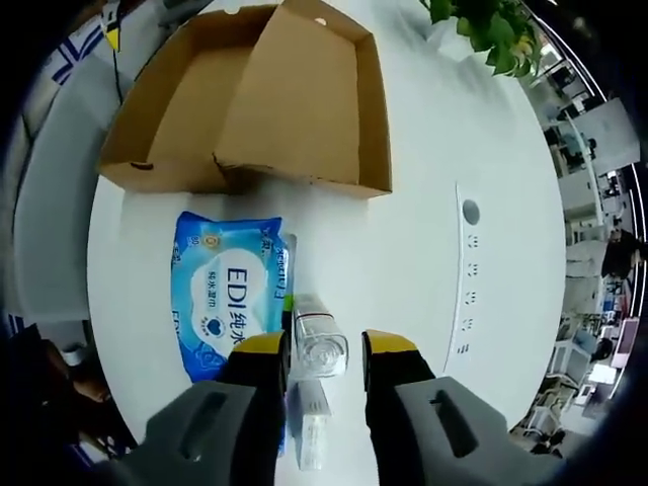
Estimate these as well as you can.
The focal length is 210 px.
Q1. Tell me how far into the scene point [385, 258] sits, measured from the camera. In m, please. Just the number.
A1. 0.239

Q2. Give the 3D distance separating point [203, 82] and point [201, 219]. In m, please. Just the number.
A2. 0.239

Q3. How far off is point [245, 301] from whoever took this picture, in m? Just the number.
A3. 0.177

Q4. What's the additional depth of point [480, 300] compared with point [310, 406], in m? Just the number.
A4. 0.099

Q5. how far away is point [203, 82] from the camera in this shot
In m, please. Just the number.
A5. 0.219

